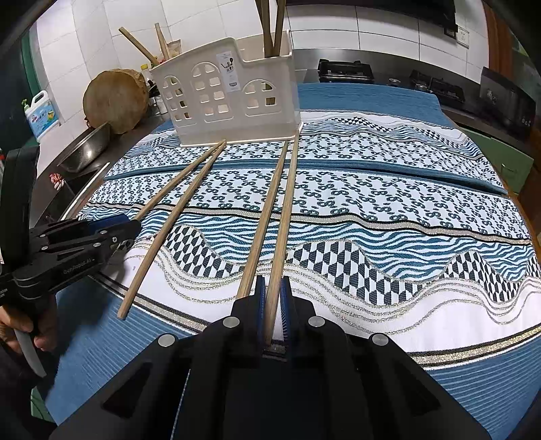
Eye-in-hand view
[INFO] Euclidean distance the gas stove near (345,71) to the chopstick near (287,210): 0.747 m
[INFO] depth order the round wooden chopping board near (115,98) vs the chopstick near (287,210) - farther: the round wooden chopping board
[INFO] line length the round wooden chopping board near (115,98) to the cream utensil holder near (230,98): 0.706 m
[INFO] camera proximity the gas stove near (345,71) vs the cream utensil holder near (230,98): the cream utensil holder
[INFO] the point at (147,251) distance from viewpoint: 0.169 m
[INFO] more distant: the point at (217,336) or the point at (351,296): the point at (351,296)
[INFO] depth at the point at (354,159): 0.193 m
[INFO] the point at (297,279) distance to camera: 0.131 m
